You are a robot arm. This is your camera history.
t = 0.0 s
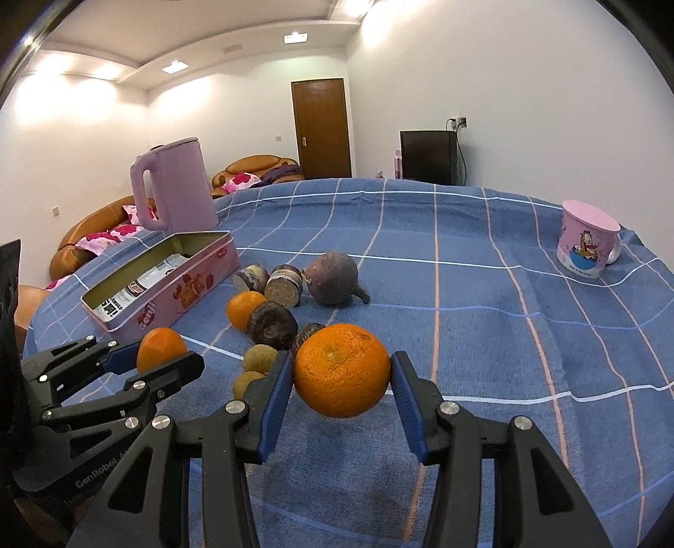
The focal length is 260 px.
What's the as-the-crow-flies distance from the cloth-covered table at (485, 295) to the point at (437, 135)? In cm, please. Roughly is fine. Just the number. 164
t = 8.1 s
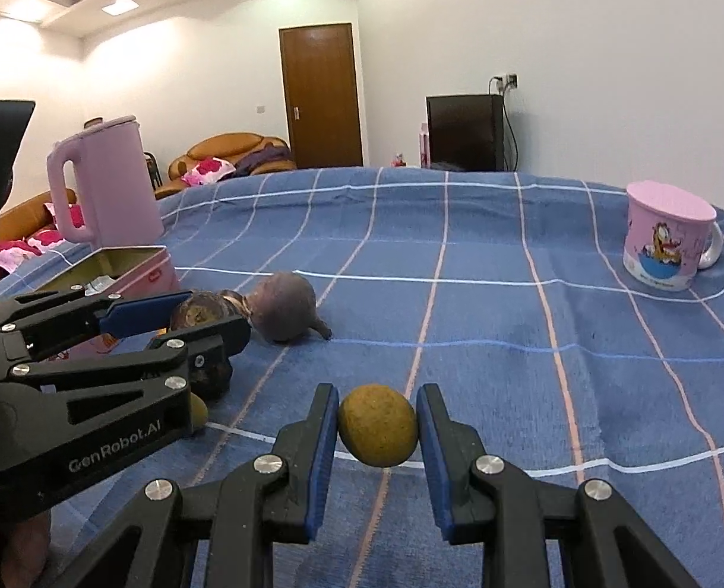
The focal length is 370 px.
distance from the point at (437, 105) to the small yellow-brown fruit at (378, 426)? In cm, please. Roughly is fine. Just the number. 216
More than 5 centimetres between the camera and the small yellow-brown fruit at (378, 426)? Yes.
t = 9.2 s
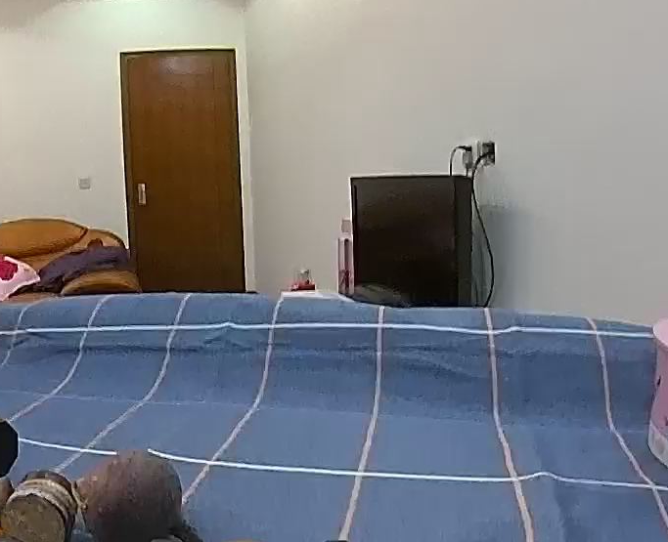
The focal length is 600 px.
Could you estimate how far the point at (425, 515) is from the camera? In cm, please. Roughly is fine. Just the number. 28
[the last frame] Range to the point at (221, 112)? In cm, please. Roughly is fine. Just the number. 455
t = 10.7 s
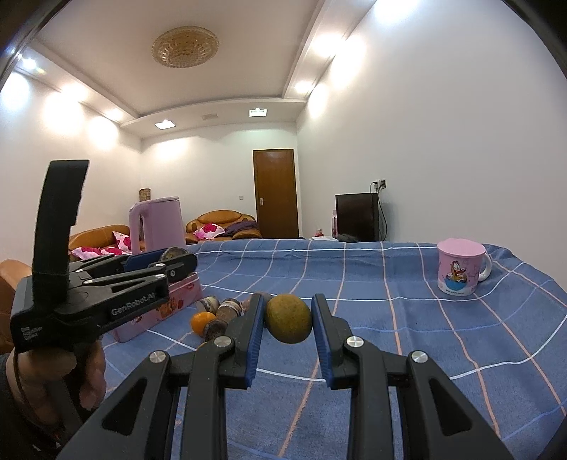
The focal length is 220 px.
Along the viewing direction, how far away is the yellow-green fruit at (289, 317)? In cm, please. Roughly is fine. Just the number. 11
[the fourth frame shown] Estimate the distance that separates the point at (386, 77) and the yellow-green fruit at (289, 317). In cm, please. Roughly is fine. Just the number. 193
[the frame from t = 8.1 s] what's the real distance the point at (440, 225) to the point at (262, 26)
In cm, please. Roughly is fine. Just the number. 449
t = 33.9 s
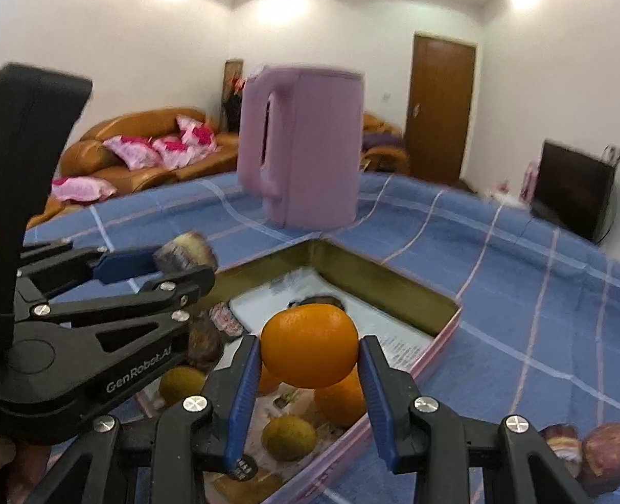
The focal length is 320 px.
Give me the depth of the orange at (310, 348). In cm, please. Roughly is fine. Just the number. 11
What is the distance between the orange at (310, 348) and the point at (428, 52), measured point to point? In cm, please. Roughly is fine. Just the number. 454
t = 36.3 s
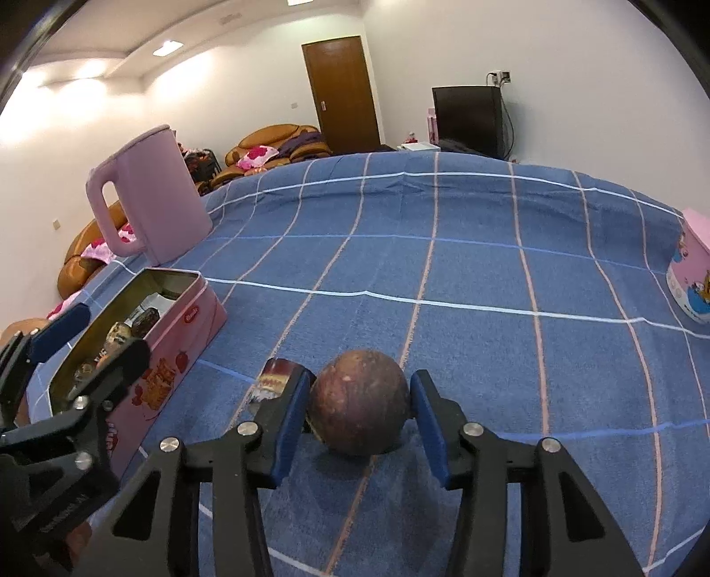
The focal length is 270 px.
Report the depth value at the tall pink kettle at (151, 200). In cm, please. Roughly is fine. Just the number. 30
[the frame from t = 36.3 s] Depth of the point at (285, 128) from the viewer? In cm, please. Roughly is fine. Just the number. 314
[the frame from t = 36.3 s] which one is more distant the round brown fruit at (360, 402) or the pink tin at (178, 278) pink tin
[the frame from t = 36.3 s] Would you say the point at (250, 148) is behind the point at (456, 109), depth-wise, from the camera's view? Yes.
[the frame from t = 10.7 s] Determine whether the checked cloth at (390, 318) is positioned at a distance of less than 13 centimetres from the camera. No.
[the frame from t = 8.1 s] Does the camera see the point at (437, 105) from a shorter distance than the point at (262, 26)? Yes.
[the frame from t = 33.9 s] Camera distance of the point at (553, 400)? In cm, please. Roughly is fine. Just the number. 17
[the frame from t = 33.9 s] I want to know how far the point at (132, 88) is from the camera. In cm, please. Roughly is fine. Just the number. 245
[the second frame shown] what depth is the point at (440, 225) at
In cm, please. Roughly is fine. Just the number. 41
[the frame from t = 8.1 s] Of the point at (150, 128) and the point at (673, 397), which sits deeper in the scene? point at (150, 128)
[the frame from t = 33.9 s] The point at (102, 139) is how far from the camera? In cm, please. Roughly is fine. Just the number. 197
